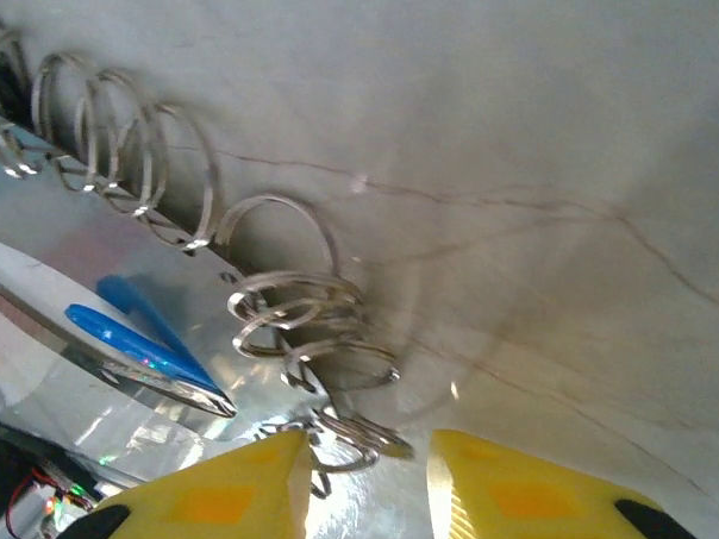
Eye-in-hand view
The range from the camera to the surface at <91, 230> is 10.5 centimeters.
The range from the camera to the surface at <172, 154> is 8.1 centimeters.
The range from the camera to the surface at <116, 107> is 8.0 centimeters.
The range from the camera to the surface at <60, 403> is 24.5 centimeters.
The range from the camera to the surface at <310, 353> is 9.0 centimeters.
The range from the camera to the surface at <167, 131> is 7.8 centimeters.
